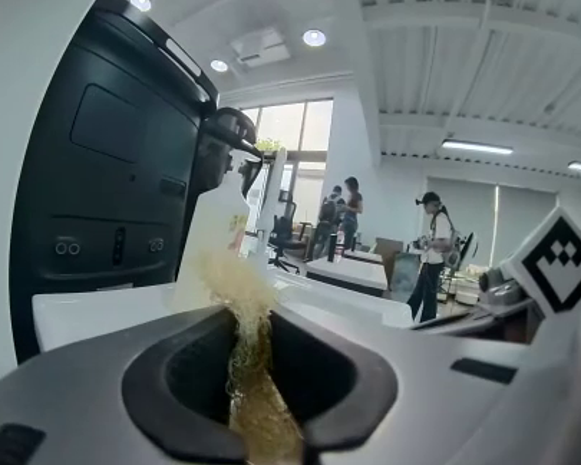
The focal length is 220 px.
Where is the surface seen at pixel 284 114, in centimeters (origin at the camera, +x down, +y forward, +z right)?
(-347.9, 578.5, -8.7)

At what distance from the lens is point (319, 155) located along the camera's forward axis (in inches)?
216.30

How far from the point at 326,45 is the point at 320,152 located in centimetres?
263.6

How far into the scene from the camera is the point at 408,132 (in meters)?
3.670

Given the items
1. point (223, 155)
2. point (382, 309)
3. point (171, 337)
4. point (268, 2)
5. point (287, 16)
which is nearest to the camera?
point (171, 337)

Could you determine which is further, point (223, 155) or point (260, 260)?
point (223, 155)

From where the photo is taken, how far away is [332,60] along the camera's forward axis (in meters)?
4.151

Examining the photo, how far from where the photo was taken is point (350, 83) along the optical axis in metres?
4.633

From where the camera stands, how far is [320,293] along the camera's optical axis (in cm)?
68.0

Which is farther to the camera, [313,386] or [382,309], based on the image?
[382,309]

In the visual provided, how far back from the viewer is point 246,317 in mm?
91

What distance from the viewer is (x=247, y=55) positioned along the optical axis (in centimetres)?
434.0

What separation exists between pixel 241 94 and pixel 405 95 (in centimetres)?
492.0

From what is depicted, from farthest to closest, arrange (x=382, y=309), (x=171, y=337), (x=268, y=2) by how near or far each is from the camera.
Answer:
(x=268, y=2)
(x=382, y=309)
(x=171, y=337)

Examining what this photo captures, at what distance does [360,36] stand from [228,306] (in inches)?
93.73

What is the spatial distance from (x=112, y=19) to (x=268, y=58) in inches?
229.52

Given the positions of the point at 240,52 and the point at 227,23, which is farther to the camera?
the point at 240,52

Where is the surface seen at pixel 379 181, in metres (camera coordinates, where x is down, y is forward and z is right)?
(-1.149, 4.920, 2.117)

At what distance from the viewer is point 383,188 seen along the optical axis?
4.896 meters

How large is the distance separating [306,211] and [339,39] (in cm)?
407.8

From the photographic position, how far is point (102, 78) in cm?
24.2

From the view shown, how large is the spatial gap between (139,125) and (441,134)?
4390 mm

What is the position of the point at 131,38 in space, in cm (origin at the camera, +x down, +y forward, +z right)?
(-37.1, 24.0, -29.5)
